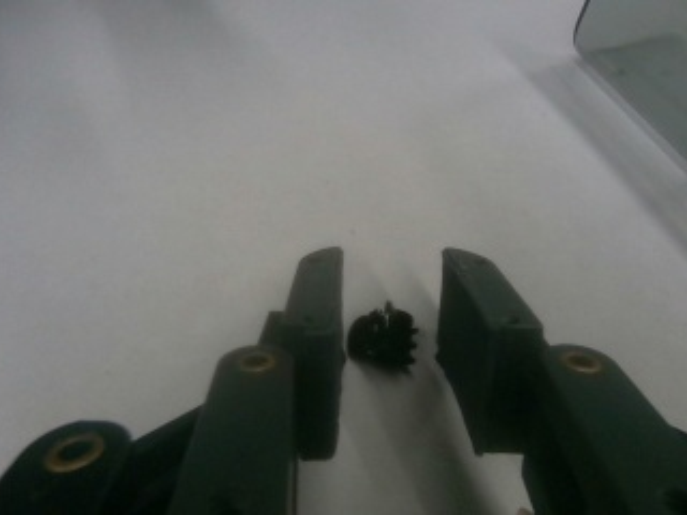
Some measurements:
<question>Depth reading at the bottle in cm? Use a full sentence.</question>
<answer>No bottle in view, so I can't say.</answer>
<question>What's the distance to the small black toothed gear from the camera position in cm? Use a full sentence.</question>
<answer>The small black toothed gear appears at a camera distance of 11 centimeters.</answer>
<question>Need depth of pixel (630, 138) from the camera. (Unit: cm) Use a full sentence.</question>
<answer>In camera coordinates, pixel (630, 138) has a depth of 15 centimeters.</answer>
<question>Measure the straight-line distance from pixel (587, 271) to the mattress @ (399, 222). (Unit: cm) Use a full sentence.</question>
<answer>I'd need a view that shows the mattress, and this one doesn't.</answer>
